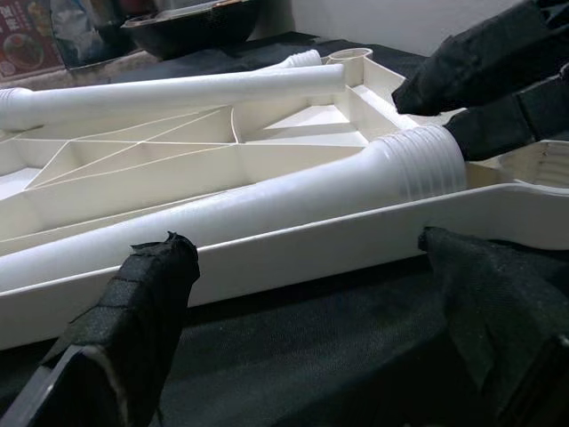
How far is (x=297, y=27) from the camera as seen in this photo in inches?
31.87

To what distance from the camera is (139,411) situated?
0.224 feet

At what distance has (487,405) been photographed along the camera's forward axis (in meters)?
0.070

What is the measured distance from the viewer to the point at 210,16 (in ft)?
2.481

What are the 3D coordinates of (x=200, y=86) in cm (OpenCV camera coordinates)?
(-7.5, -11.8, 32.8)

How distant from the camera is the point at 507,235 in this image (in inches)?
6.73

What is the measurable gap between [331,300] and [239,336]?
4.6 centimetres

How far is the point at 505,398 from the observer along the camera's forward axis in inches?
2.61

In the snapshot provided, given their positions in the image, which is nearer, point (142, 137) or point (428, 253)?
point (428, 253)

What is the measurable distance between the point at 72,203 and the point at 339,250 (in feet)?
0.690

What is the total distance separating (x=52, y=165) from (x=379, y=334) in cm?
28.9

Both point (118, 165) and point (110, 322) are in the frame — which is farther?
point (118, 165)

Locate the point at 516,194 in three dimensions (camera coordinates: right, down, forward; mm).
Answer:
(103, -10, 158)

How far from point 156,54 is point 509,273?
36.64 inches

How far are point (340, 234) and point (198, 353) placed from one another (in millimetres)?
84

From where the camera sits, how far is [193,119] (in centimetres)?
34.4

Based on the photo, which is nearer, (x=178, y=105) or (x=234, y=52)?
(x=178, y=105)

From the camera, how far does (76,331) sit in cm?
6.1

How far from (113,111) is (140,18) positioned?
65.8cm

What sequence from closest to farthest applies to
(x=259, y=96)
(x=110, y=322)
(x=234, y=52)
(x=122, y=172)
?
(x=110, y=322) → (x=122, y=172) → (x=259, y=96) → (x=234, y=52)

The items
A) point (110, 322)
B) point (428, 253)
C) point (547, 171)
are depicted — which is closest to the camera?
point (110, 322)

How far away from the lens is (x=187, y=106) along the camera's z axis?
339mm

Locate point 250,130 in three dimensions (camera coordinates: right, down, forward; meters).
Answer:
(-0.032, -0.084, 0.355)
